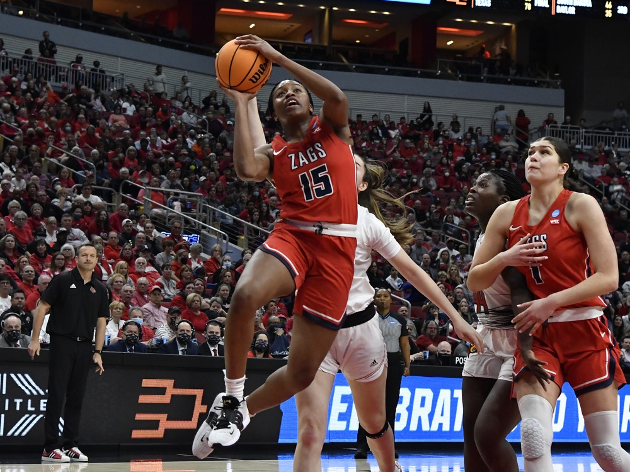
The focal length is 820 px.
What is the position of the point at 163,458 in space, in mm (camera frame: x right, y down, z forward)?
(-1541, 2265, 8352)

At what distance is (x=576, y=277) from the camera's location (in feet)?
13.2

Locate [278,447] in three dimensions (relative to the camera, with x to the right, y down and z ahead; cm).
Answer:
(-43, 254, 984)

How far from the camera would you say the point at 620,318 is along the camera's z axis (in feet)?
49.8

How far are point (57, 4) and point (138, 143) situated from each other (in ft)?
30.2

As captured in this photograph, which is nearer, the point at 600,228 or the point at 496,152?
the point at 600,228

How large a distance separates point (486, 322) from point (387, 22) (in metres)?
29.2

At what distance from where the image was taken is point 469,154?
2438 cm

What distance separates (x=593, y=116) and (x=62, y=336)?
26.4m

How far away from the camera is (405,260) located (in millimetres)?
4926

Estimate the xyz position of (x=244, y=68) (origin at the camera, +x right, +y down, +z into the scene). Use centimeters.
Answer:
(-37, -88, 432)

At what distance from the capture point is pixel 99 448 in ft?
29.1

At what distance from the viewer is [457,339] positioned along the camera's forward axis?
14.5 m

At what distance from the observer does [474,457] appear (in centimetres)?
470

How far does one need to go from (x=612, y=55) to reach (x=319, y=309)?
30.4 metres

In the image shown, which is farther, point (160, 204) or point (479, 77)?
point (479, 77)

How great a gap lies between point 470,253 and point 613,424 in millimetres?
15713

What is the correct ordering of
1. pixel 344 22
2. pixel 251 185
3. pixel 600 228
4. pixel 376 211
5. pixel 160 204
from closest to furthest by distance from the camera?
1. pixel 600 228
2. pixel 376 211
3. pixel 160 204
4. pixel 251 185
5. pixel 344 22

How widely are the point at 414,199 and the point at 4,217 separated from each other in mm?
11038

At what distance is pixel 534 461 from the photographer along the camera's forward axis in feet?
12.4

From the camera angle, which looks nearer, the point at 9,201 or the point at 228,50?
the point at 228,50

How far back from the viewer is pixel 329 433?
10172mm

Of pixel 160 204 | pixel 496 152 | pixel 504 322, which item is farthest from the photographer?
pixel 496 152
